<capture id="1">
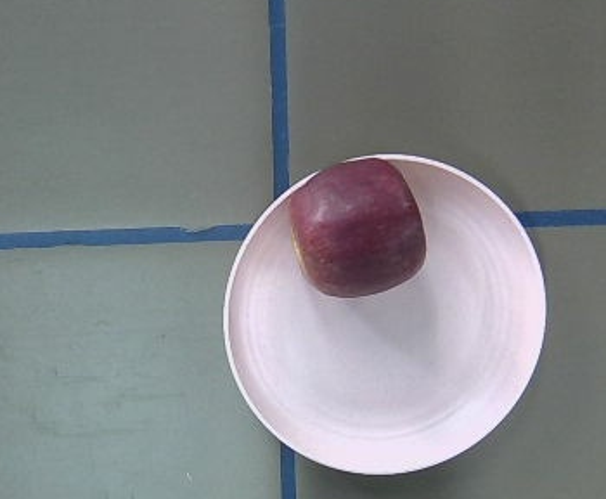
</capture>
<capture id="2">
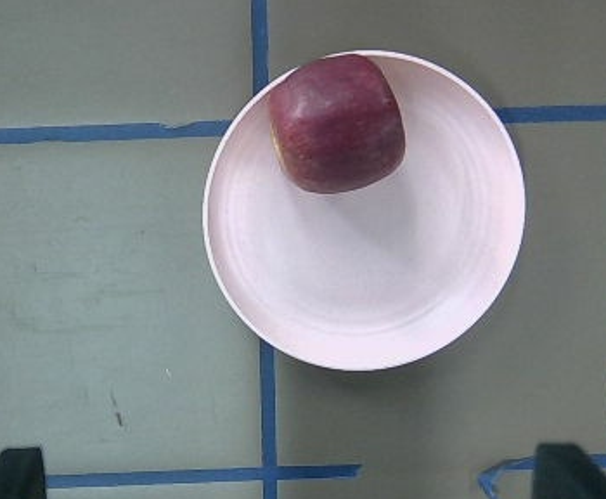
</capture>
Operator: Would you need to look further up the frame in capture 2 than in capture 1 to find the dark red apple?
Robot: yes
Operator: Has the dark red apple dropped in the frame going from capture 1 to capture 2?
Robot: no
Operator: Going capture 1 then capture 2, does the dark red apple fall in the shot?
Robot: no
